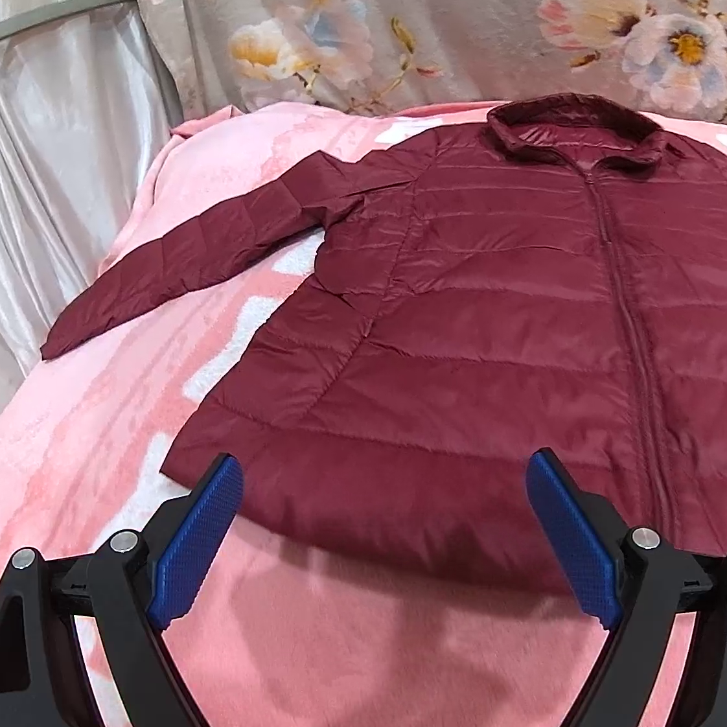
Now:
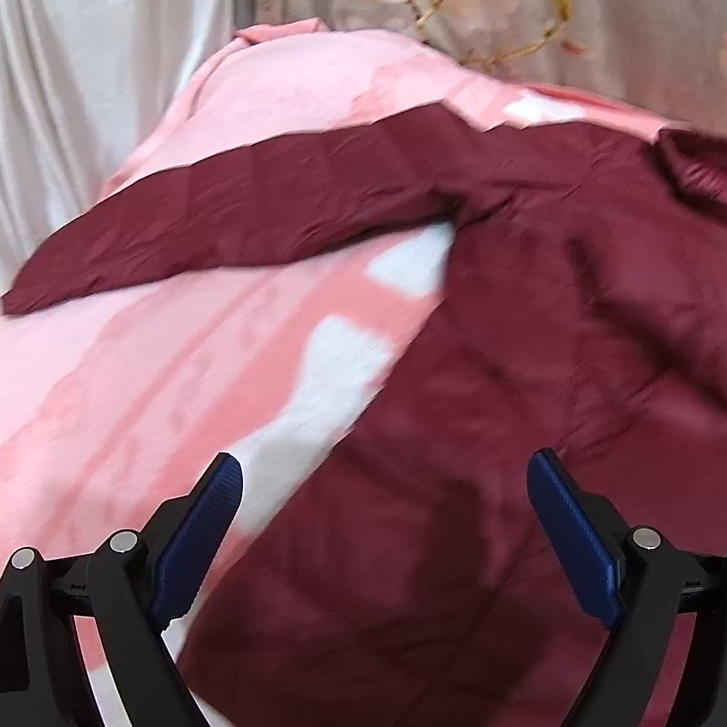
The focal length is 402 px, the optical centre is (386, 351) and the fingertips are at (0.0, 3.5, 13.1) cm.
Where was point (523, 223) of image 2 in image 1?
[368, 213]
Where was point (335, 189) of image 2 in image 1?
[252, 228]
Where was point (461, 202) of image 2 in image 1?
[324, 212]
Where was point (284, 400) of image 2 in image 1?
[226, 343]
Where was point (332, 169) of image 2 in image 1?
[251, 217]
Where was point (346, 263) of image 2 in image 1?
[262, 266]
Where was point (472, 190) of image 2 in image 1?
[332, 203]
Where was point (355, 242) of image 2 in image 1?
[267, 254]
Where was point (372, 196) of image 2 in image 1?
[272, 225]
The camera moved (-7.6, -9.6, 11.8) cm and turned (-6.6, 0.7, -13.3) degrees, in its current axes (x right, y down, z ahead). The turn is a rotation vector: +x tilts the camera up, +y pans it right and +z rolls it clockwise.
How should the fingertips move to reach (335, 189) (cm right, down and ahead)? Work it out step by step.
Same point in image 1: (252, 228)
Lens distortion: too large to triangulate
Depth by eye ≈ 27.8 cm
Right of the camera ≈ -3.7 cm
Down from the camera ≈ -12.0 cm
From the fingertips = (right, down, depth) − fingertips = (-3.7, -12.0, 27.8) − (0.0, 3.5, 13.1) = (-3.7, -15.5, 14.7) cm
Between the fingers? no
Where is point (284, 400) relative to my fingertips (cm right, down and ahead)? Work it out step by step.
Same point in image 1: (226, 343)
Lens distortion: small
Without the rotation = (226, 343) rotated by (6.6, -0.7, 13.3) degrees = (230, 259)
Disparity in y = 259 − 400 = -141 px
Pixels from centre = 259 − 351 = -92 px
Depth = (focal length × move down − pixels from centre × move ahead) ÷ disparity = (402 × (-9.6) − (-92) × 11.8) ÷ (-141) = (-3859.2 − (-1085.6)) ÷ (-141) = -2773.6 ÷ (-141) = 19.7 cm
Right of the camera ≈ -5.1 cm
Down from the camera ≈ 2.5 cm
From the fingertips = (right, down, depth) − fingertips = (-5.1, 2.5, 19.7) − (0.0, 3.5, 13.1) = (-5.1, -1.0, 6.6) cm
Between the fingers? no
